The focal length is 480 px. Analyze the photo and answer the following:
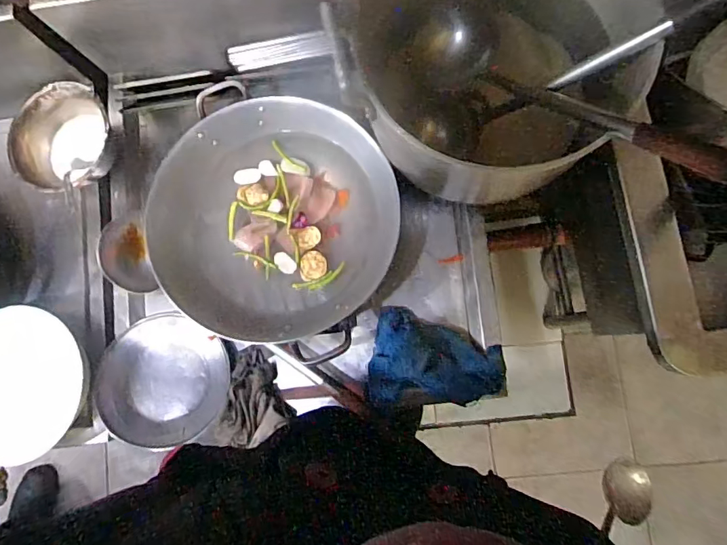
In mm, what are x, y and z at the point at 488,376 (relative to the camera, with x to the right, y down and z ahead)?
(183, 153, 704)

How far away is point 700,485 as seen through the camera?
131.9 centimetres

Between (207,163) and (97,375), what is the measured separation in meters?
0.38

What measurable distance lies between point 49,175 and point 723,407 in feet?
5.61

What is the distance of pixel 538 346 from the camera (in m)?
1.48

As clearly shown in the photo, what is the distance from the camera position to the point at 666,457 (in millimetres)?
1346

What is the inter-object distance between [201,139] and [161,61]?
213mm

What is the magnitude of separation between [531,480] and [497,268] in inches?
24.94

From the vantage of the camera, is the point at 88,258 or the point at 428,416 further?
the point at 428,416

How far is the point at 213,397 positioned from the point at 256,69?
21.05 inches

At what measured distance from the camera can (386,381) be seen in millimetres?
713

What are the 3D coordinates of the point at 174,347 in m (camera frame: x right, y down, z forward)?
(-0.306, 0.121, 0.779)

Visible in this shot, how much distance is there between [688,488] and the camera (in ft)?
4.36

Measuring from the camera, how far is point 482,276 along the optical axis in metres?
0.74

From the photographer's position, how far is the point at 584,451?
1404 mm

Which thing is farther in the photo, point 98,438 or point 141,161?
point 141,161

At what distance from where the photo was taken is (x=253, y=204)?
750 mm

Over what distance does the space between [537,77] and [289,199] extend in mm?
400

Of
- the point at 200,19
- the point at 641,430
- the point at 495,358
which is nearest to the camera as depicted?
the point at 495,358

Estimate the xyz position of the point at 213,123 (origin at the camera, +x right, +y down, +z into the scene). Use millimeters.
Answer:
(-226, -225, 727)

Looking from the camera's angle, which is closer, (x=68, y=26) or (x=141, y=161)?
(x=68, y=26)

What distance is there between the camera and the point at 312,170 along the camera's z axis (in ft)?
2.56

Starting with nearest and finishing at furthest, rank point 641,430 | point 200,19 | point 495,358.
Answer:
point 495,358
point 200,19
point 641,430
